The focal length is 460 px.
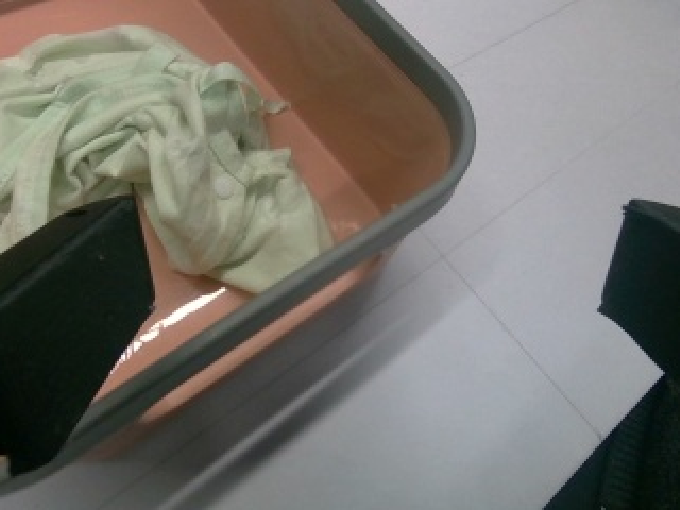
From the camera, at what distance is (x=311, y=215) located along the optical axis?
203 millimetres

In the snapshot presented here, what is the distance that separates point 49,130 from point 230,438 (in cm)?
14.7

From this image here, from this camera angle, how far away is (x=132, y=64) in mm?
217

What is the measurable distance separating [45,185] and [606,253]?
25.9 centimetres

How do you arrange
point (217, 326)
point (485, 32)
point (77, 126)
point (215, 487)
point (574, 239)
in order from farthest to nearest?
point (485, 32), point (574, 239), point (77, 126), point (215, 487), point (217, 326)

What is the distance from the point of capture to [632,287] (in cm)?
8.1

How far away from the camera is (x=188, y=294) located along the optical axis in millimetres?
199

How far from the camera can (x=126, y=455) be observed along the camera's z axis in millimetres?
172

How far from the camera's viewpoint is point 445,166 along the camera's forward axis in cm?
15.7

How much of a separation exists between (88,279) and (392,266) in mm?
159

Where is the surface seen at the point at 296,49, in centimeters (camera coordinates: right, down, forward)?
(-2.1, -9.8, 22.0)

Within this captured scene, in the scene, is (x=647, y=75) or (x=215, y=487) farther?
(x=647, y=75)

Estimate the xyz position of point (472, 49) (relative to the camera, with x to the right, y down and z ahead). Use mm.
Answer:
(83, -129, 286)

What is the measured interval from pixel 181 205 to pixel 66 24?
171 mm

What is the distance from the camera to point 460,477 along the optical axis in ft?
0.597

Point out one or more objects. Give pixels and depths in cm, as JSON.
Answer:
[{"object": "crumpled pale-green fabric garment", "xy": [120, 137], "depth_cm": 19.9}]

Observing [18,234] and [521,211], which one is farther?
[521,211]

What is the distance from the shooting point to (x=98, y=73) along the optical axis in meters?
0.212
